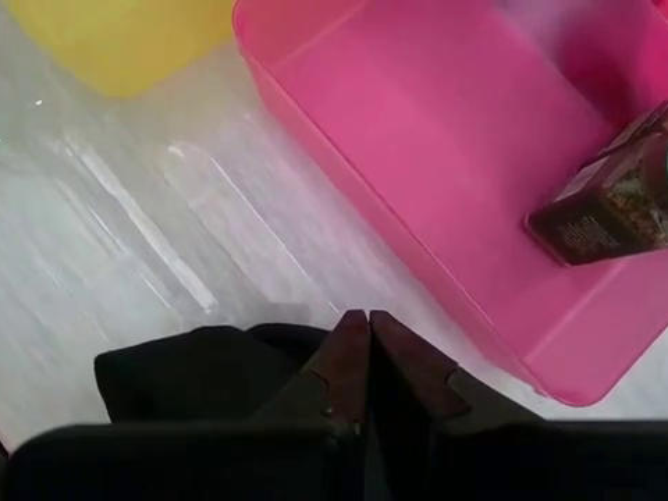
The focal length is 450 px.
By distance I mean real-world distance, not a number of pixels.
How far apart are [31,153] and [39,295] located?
0.275ft

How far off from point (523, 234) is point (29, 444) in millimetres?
288

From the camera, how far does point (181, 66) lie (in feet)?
0.915

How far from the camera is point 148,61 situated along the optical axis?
0.258m

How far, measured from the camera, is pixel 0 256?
9.85 inches

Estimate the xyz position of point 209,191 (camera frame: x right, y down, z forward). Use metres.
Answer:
(-0.074, -0.035, 0.269)

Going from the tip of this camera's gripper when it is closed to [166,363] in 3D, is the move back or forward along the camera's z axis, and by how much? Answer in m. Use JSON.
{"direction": "forward", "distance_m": 0.100}

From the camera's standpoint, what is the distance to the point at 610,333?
0.239m

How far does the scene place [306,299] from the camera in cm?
26.4

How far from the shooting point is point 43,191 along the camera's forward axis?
258 mm

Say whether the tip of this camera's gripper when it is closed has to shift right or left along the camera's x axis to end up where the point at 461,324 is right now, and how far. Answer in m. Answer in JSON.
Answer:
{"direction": "right", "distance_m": 0.064}

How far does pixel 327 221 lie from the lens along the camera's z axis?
0.273 m

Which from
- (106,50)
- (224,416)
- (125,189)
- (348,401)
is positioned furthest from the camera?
(125,189)

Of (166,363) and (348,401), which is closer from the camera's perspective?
(348,401)

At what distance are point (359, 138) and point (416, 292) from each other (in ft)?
0.332

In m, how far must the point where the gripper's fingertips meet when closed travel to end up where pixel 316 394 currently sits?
0.045

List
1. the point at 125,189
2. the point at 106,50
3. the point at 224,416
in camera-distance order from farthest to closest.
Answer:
1. the point at 125,189
2. the point at 106,50
3. the point at 224,416

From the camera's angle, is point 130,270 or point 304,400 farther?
point 130,270

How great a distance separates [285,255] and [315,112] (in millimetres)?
92

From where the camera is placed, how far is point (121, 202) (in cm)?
26.2

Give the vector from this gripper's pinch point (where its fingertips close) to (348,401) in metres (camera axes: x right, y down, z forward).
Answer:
(-0.006, 0.002, -0.045)

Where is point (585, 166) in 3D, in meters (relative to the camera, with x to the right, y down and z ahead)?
(0.153, -0.051, 0.278)

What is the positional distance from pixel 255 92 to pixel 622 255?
225mm

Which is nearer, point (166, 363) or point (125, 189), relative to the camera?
point (166, 363)

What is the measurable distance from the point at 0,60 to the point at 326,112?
199mm

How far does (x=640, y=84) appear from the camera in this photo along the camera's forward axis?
0.269 meters

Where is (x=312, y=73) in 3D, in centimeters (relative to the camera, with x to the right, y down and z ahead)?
(-1.4, -11.2, 28.7)
